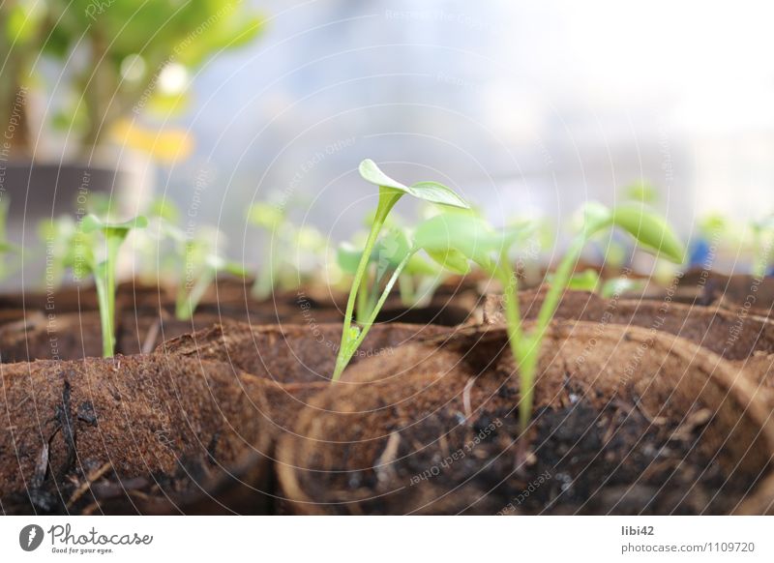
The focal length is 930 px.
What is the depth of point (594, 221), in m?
0.18
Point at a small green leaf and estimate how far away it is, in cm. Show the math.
Pixel: (414, 189)
Edges: (359, 169), (469, 206)
Apparent span = √((469 − 359)² + (206 − 169)²) = 116 px
Real span ≈ 2.1 cm
Distance = focal length × real span / apparent span = 930 × 2.1 / 116 = 16.8 cm
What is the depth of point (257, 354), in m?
0.21
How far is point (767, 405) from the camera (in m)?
0.18
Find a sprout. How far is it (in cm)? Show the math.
Pixel: (497, 264)
Edges: (441, 262), (677, 239)
Apparent span = √((677 − 441)² + (262 − 239)²) = 237 px
Real span ≈ 4.7 cm
Distance = focal length × real span / apparent span = 930 × 4.7 / 237 = 18.4 cm
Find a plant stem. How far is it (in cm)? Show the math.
Pixel: (361, 271)
Edges: (334, 379), (388, 190)
Apparent span = √((388 − 334)² + (379 − 190)²) = 197 px
Real span ≈ 3.9 cm
Distance = focal length × real span / apparent span = 930 × 3.9 / 197 = 18.4 cm
